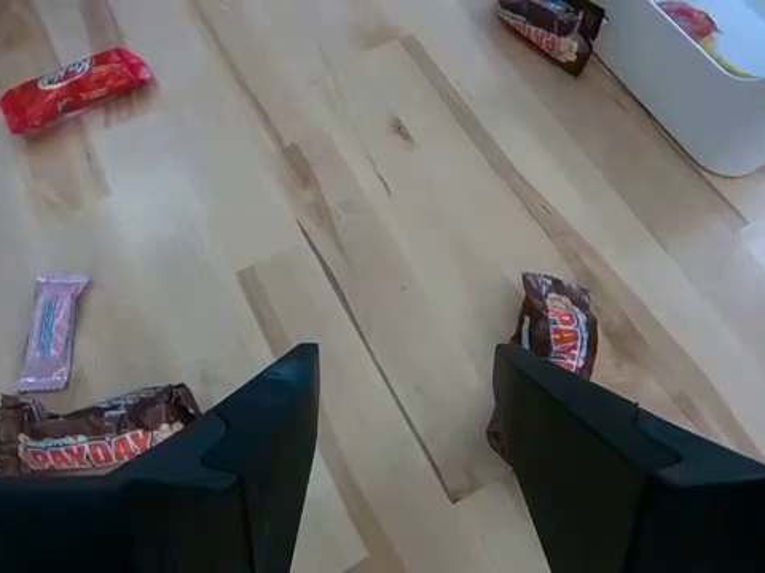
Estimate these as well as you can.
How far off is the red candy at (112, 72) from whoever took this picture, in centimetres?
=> 31cm
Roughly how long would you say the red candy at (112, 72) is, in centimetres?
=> 9cm
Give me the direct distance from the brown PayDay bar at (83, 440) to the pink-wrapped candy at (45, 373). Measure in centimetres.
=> 5cm
